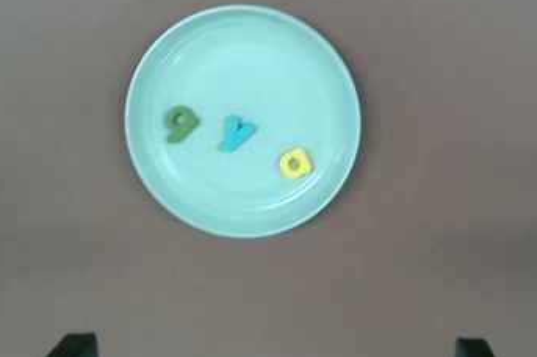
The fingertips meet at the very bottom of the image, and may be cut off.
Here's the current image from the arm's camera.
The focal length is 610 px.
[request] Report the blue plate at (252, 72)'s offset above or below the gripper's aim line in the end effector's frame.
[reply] up: 6.8 centimeters
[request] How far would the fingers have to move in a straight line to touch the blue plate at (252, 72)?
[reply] 37.5 centimeters
